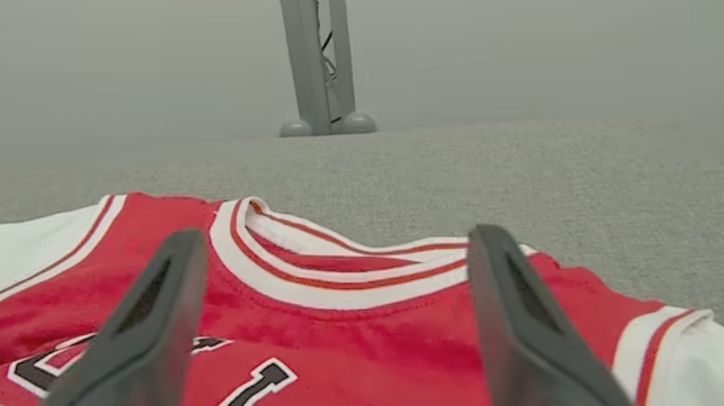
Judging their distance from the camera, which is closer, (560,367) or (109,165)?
(560,367)

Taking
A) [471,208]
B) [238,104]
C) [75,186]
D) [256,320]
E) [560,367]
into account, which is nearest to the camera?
[560,367]

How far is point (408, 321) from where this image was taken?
0.251 metres

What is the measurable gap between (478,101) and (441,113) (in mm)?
43

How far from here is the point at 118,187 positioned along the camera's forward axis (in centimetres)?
39.9

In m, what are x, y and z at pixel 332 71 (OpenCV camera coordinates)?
(-0.035, -0.149, 0.723)

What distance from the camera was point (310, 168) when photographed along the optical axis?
40.3cm

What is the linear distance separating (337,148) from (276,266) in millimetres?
155

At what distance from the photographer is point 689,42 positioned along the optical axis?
27.34 inches

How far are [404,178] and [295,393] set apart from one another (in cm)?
19.4

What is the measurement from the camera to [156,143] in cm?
75.9

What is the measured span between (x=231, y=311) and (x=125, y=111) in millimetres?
535

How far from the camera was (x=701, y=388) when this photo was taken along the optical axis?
0.708 feet

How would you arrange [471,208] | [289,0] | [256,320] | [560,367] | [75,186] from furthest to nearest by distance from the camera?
[289,0]
[75,186]
[471,208]
[256,320]
[560,367]

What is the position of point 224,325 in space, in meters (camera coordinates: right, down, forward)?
(-0.058, 0.051, 0.270)

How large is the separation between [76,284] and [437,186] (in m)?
0.197

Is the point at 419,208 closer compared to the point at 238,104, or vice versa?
the point at 419,208

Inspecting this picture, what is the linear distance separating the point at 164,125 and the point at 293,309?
0.540 m

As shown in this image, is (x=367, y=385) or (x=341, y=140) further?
(x=341, y=140)

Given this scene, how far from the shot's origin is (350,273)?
281 mm

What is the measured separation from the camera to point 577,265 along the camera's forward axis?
30.2cm

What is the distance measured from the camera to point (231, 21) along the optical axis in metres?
0.682

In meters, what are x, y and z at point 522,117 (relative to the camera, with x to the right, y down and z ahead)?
(0.182, -0.100, 0.748)
